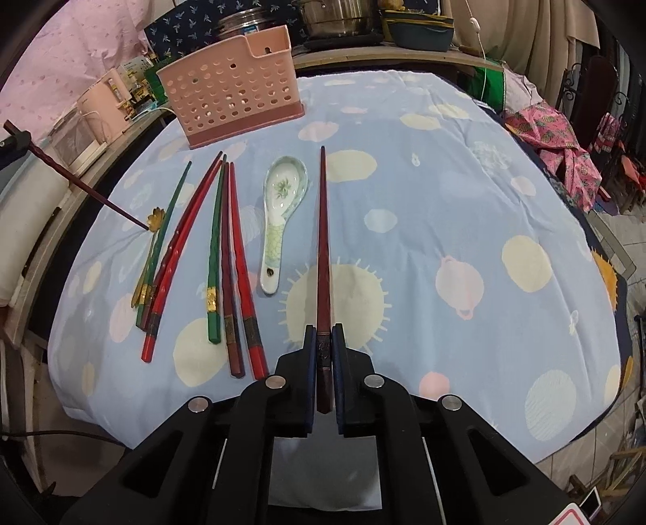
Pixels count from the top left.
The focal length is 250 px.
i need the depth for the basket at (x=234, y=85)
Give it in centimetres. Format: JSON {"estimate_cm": 24.6}
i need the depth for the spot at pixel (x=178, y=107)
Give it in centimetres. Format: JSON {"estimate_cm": 25.6}
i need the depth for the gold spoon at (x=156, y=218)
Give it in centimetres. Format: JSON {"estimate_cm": 22.5}
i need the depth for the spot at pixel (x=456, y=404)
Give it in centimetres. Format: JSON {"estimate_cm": 6.1}
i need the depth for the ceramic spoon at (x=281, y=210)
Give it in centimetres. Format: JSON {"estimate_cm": 19.3}
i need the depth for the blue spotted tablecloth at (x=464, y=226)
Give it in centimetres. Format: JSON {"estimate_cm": 16.2}
